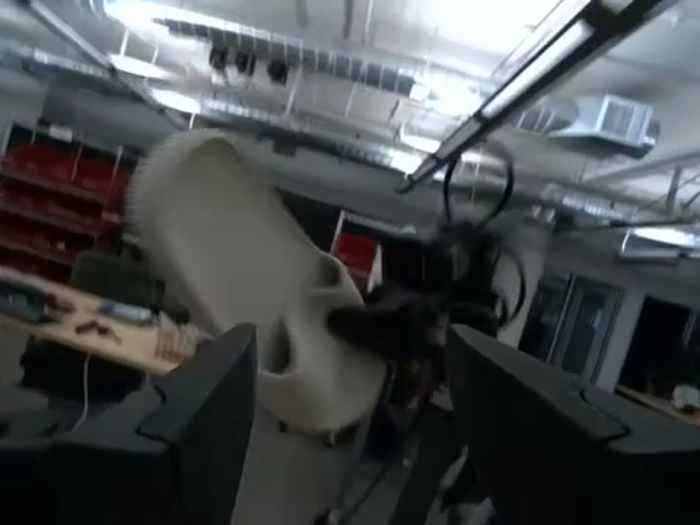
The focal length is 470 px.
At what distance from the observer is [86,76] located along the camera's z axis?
14.734 feet

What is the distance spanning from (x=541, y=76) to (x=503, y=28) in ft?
4.04

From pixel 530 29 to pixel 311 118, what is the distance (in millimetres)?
2122

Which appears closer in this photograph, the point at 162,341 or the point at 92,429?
the point at 92,429

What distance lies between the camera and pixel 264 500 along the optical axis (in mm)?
2557

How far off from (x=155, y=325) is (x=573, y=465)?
2.44 m

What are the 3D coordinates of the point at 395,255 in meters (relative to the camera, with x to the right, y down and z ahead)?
(0.041, -0.006, 0.441)

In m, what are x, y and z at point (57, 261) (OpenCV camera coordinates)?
(-2.749, -0.008, 4.191)

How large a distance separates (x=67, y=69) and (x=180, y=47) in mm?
1158

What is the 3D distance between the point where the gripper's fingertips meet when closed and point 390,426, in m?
3.08

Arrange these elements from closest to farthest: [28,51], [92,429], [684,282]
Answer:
[92,429] < [28,51] < [684,282]

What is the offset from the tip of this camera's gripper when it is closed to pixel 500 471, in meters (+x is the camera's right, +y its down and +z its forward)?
(0.026, 0.017, -0.025)

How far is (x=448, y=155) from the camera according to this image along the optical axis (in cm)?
367.6

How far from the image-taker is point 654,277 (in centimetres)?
555.2

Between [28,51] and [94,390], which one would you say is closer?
[94,390]

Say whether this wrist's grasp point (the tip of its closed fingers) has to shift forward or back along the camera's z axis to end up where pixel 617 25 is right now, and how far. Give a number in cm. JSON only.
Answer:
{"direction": "forward", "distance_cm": 151.5}

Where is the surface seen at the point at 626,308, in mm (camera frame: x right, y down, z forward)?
(3059, 514, 5517)

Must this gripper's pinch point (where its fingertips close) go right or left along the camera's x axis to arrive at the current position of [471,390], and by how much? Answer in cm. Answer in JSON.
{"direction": "right", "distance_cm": 2.3}

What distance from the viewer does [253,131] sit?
489.0cm

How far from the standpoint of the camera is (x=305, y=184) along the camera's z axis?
16.159 feet

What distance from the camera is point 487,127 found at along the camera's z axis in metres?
2.88

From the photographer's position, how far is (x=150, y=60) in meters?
4.40

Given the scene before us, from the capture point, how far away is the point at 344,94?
4.47m

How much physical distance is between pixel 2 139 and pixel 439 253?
5339 mm

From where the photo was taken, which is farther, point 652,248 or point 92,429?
point 652,248

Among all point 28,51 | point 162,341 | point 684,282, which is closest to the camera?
point 162,341

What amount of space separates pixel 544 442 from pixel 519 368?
0.01 m
